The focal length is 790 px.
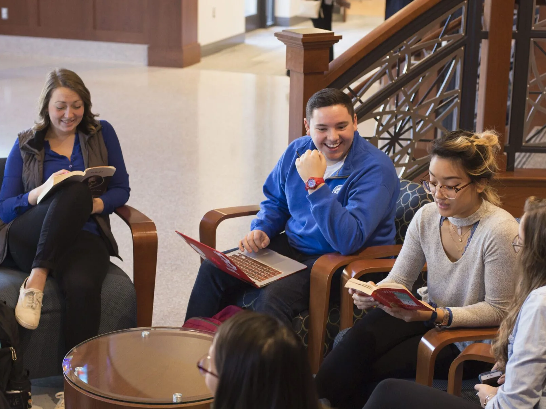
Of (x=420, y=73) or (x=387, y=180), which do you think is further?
(x=420, y=73)

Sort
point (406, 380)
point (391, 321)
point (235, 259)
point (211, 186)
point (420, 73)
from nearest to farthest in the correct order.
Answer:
1. point (406, 380)
2. point (391, 321)
3. point (235, 259)
4. point (420, 73)
5. point (211, 186)

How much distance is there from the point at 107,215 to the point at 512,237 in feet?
5.21

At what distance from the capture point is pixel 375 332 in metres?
2.38

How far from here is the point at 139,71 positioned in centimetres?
973

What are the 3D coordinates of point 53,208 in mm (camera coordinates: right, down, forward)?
(-784, 15, 2799)

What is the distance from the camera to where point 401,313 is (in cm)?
233

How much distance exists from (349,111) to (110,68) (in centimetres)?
755

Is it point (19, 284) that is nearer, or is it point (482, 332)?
point (482, 332)

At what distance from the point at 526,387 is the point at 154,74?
8242 millimetres

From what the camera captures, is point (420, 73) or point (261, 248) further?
point (420, 73)

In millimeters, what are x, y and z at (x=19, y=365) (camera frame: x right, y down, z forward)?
(-763, 485, 2350)

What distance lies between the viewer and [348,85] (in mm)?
3720

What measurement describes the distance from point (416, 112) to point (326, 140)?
111 cm

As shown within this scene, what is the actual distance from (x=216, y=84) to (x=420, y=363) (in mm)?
7042

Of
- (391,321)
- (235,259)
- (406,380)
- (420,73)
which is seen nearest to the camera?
(406,380)

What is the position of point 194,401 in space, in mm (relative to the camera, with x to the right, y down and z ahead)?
(-191, 480, 1923)

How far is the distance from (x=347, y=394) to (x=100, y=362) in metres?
0.74

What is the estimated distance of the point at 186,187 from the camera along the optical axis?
5343 millimetres

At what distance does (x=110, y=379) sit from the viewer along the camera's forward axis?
206 centimetres

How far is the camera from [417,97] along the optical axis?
20.1 feet

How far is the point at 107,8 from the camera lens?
33.4 feet

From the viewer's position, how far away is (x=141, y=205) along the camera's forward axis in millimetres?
4945
